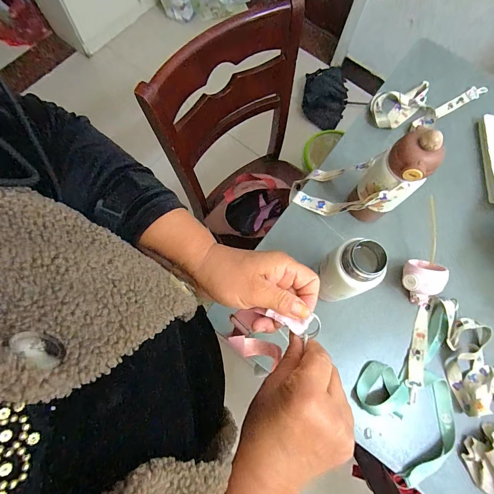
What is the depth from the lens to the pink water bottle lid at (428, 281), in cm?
57.0
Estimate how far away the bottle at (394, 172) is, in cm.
53.9
